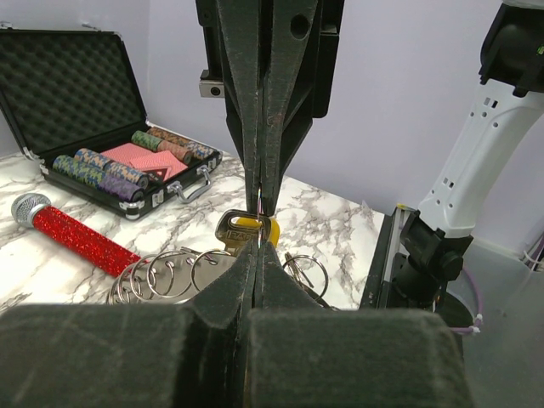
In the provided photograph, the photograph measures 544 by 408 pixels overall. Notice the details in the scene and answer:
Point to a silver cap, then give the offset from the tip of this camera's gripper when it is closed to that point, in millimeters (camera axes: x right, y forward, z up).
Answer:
[31,206], offset (-340, 319, 20)

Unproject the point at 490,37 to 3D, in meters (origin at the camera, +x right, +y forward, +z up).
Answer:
(0.236, 0.359, 0.185)

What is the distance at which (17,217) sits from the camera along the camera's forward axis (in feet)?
1.533

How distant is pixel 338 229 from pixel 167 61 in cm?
62.4

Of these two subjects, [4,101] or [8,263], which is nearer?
[8,263]

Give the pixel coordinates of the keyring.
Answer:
[174,272]

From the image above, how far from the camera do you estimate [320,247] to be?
0.607m

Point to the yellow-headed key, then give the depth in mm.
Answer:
[248, 229], 160 mm

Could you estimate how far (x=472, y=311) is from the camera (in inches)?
21.61

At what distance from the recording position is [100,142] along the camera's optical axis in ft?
2.272

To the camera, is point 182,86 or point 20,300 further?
point 182,86

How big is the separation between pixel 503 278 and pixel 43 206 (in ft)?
2.677

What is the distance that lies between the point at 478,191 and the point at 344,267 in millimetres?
246

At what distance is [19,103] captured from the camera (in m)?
0.562

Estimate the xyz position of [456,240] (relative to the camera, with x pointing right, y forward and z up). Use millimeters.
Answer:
(244, 444, -44)

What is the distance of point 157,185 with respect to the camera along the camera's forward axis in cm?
61.2

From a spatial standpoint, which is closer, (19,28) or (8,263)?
(8,263)

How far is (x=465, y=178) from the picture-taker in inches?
15.97

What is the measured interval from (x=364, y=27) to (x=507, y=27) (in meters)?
0.379

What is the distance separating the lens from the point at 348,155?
79.6 cm
